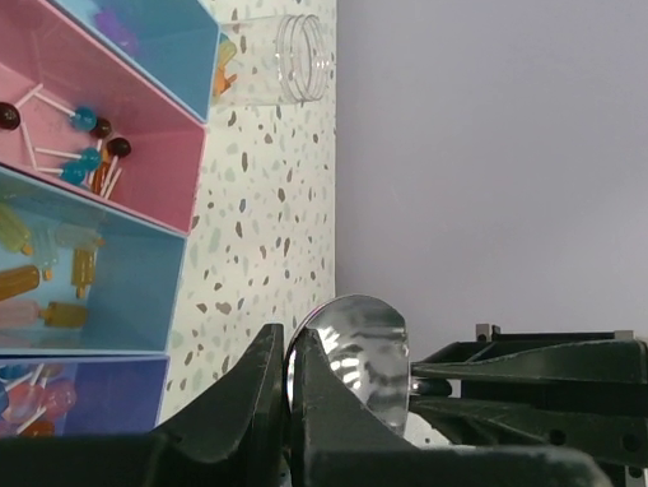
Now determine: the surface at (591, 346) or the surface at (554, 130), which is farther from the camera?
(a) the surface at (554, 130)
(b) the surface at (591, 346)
(a) the surface at (554, 130)
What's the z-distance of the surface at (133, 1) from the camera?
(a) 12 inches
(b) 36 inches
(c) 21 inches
(a) 12 inches
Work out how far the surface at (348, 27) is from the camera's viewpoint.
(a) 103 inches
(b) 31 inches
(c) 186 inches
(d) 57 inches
(b) 31 inches
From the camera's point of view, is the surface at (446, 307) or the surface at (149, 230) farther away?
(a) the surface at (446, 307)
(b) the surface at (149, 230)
(a) the surface at (446, 307)
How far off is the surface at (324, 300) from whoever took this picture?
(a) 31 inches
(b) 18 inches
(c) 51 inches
(a) 31 inches
